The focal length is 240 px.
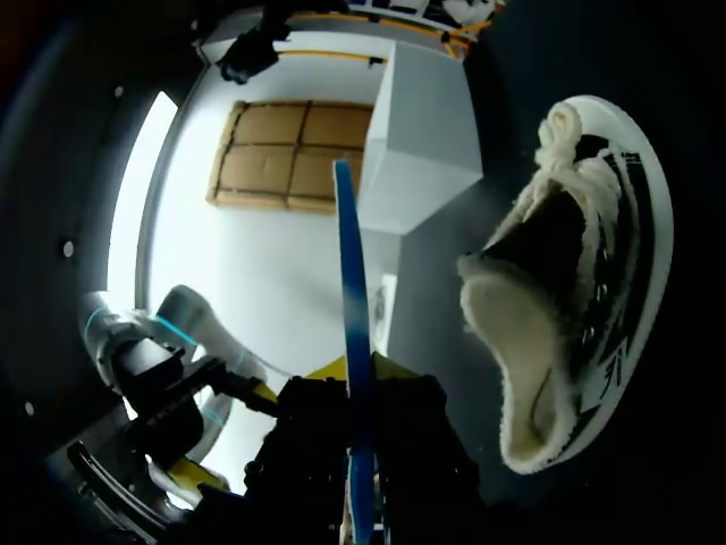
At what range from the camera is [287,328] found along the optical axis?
144.9cm

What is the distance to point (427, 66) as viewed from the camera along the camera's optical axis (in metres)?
0.294

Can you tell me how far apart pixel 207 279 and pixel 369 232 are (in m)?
1.149

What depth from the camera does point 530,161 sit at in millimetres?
186

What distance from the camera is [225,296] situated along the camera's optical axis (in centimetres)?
140.8

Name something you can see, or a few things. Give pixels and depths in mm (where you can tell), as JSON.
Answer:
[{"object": "insole", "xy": [355, 295], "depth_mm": 87}, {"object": "shoe", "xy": [566, 295]}]

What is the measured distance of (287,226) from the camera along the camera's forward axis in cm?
144.5

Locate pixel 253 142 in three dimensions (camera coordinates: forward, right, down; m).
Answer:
(1.319, -0.733, -0.837)

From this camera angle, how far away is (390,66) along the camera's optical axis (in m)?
0.349

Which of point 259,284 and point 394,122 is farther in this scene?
point 259,284

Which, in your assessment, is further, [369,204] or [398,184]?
[369,204]

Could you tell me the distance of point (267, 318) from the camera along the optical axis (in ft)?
4.709

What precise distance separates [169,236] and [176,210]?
0.665 ft

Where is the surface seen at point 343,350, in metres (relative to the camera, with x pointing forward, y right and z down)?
(1.490, -0.135, 0.523)

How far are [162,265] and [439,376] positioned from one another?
6.393 feet

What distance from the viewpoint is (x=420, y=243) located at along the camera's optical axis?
0.520m

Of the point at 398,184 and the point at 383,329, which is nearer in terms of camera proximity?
the point at 398,184

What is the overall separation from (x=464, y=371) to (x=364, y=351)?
0.257 metres
